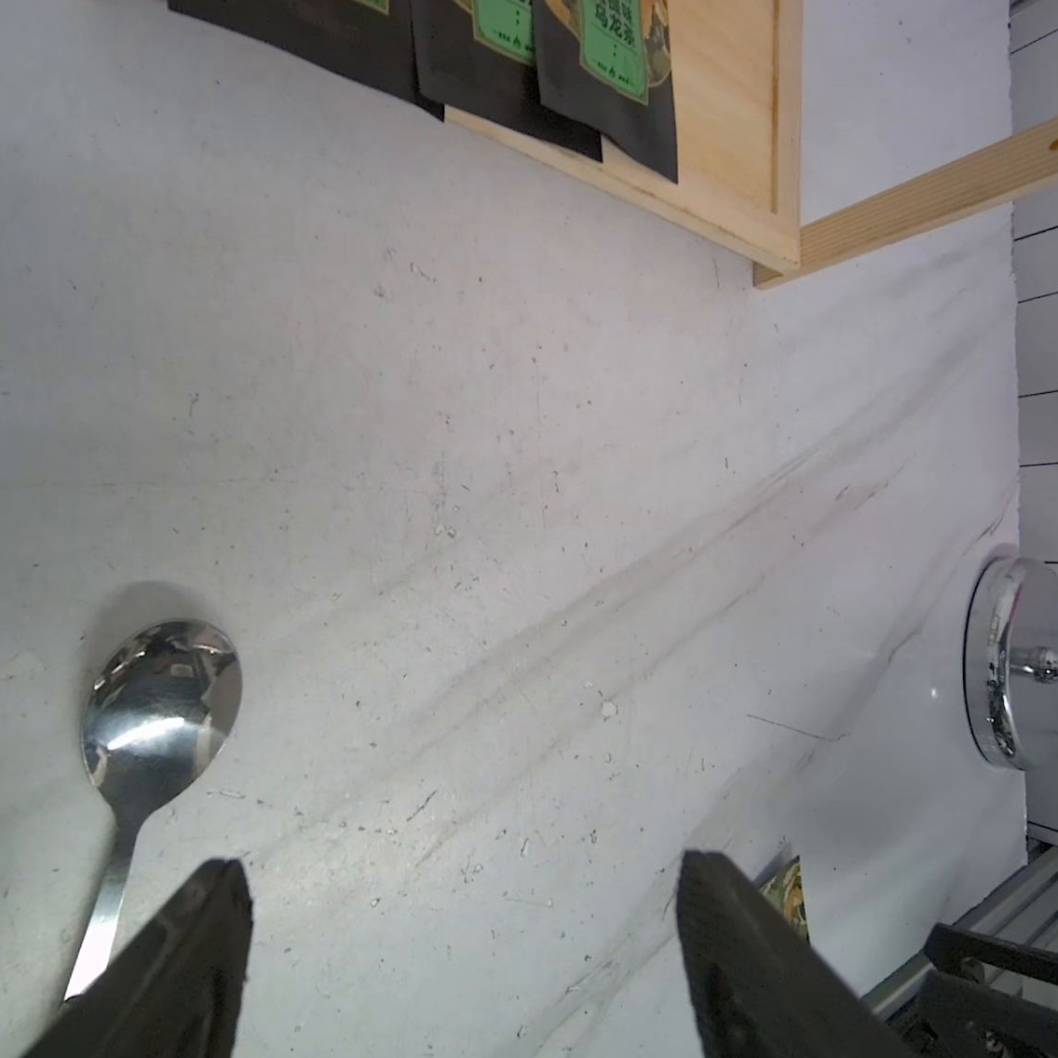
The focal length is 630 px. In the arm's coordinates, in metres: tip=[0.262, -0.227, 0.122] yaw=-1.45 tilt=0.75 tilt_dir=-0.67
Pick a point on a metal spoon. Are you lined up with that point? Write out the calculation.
Metal spoon: at (164, 703)
Going straight down, the gripper lands at: (247, 723)
Gap right in the image ~ -0.026 m
Gap up in the image ~ 0.012 m
Image right, in the arm's axes = (cos(yaw), sin(yaw)) = (cos(-1.45), sin(-1.45)) = (0.121, -0.993)
Image up, in the arm's axes = (-sin(yaw), cos(yaw)) = (0.993, 0.121)
Move = gap right * image right + gap up * image up = -0.026 * (0.121, -0.993) + 0.012 * (0.993, 0.121) = (0.009, 0.027) m
New position = tip + move = (0.262, -0.227) + (0.009, 0.027) = (0.271, -0.200) m
Length of the move = sqrt(0.009**2 + 0.027**2) = 0.028 m
Lined up (within 0.02 m)? 0.028 >= 0.02, so no
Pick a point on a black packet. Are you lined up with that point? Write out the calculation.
Black packet: at (598, 5)
Going straight down, the gripper lands at: (247, 723)
Gap right in the image ~ 0.115 m
Gap up in the image ~ 0.231 m
Image right, in the arm's axes = (cos(yaw), sin(yaw)) = (cos(-1.45), sin(-1.45)) = (0.121, -0.993)
Image up, in the arm's axes = (-sin(yaw), cos(yaw)) = (0.993, 0.121)
Move = gap right * image right + gap up * image up = 0.115 * (0.121, -0.993) + 0.231 * (0.993, 0.121) = (0.243, -0.086) m
New position = tip + move = (0.262, -0.227) + (0.243, -0.086) = (0.505, -0.313) m
Length of the move = sqrt(0.243**2 + (-0.086)**2) = 0.258 m
Lined up (within 0.02 m)? 0.258 >= 0.02, so no
